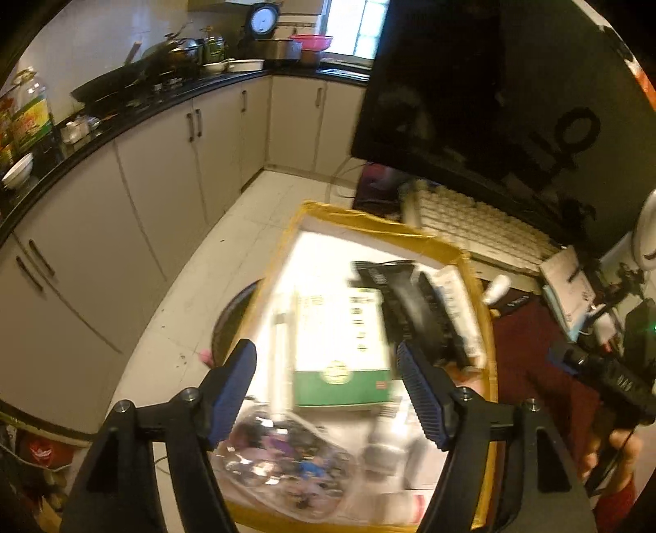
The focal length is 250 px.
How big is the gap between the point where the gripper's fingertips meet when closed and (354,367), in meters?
0.06

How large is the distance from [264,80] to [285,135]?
0.43m

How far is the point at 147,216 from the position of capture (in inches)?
28.34

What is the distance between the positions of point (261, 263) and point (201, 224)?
37.0 cm

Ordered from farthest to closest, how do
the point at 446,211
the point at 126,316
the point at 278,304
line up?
1. the point at 126,316
2. the point at 446,211
3. the point at 278,304

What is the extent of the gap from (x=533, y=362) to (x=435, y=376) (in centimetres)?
31.2

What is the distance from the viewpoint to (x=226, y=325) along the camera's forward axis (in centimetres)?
48.0

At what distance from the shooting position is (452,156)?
0.33m

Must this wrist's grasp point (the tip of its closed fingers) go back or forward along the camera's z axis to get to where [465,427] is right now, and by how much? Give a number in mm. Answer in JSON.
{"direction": "back", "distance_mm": 75}

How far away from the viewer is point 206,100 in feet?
2.49

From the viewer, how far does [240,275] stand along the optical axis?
112.7 cm

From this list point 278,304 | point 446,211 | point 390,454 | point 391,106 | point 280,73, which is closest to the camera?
point 390,454

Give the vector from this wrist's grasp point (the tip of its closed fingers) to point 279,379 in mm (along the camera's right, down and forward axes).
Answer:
(-35, 41, 44)

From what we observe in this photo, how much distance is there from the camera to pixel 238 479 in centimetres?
11.3

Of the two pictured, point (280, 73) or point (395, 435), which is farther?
point (280, 73)

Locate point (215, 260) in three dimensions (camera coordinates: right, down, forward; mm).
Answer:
(-549, -81, 1149)

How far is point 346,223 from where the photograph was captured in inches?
11.83

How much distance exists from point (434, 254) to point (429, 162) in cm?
16.1

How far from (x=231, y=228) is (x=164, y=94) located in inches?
32.11

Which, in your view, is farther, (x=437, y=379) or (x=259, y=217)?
(x=259, y=217)

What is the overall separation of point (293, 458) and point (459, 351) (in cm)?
16.6

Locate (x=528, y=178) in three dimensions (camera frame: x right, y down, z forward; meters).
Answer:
(0.351, -0.172, 0.311)

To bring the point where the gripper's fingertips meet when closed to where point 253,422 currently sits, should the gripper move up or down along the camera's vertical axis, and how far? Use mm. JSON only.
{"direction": "down", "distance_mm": 64}

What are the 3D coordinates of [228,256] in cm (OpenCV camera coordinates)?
(-49.2, -10.4, 117.9)

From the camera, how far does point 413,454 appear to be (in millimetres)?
149

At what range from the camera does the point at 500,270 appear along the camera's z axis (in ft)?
1.11

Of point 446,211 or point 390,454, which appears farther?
point 446,211
